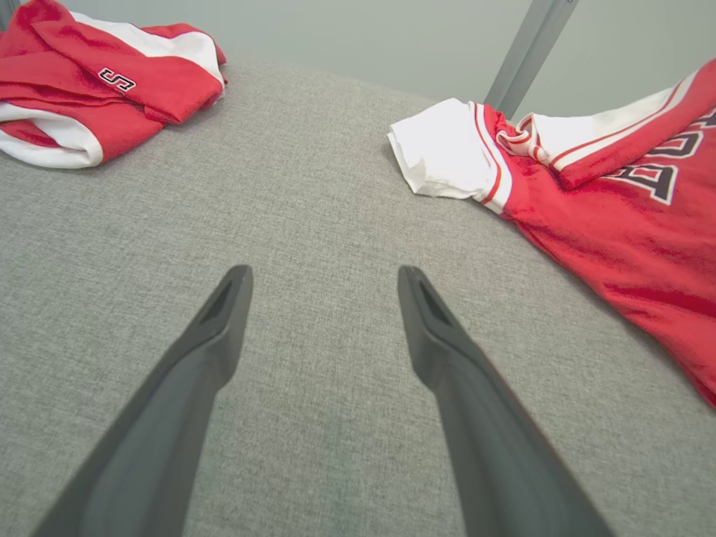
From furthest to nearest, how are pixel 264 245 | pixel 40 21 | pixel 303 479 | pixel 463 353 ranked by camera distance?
pixel 40 21 → pixel 264 245 → pixel 303 479 → pixel 463 353

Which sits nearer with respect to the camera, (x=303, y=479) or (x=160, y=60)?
(x=303, y=479)

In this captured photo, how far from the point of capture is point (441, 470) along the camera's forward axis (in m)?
0.146

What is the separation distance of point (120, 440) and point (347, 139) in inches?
9.94

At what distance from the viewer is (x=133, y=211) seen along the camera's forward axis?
0.177 metres

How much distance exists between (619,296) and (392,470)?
165 mm

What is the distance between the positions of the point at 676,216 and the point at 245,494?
25.5 cm

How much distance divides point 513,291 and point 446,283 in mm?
39

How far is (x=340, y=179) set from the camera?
0.779 ft

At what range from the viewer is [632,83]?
678mm

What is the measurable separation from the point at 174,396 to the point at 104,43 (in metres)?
0.292

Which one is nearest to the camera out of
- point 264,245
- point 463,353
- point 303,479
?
point 463,353

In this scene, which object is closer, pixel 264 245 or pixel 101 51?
pixel 264 245

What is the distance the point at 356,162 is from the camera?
25.5cm

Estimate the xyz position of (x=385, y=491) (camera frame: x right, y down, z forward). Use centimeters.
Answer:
(1.0, 8.2, 13.7)

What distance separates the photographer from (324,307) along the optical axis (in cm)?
17.3

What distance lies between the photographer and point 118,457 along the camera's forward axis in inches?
2.12

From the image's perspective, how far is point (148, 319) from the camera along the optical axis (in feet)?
0.481

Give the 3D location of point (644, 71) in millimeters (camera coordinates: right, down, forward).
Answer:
(498, -343, 662)

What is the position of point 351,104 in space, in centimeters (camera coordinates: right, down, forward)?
(-0.6, -14.5, 32.1)

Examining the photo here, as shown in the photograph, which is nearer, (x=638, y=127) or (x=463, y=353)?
(x=463, y=353)

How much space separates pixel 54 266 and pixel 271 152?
0.142m

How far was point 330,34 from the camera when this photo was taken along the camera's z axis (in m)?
0.620
